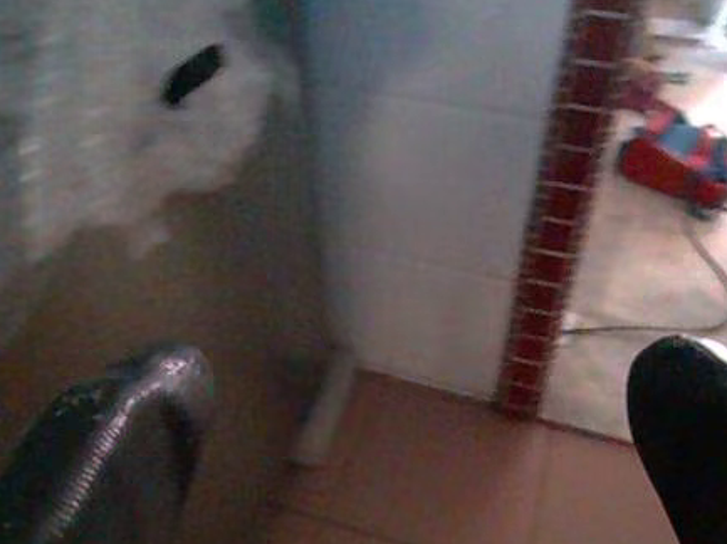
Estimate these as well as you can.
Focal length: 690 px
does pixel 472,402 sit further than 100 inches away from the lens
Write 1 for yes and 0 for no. 0
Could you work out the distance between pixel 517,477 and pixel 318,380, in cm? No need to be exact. I'd say 30 centimetres.
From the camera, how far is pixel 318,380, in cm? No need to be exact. Depth: 95 centimetres.
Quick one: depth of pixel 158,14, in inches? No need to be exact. 15 inches from the camera.
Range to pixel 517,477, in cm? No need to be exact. Roughly 90 centimetres.
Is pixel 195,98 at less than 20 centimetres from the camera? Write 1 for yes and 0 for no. 0
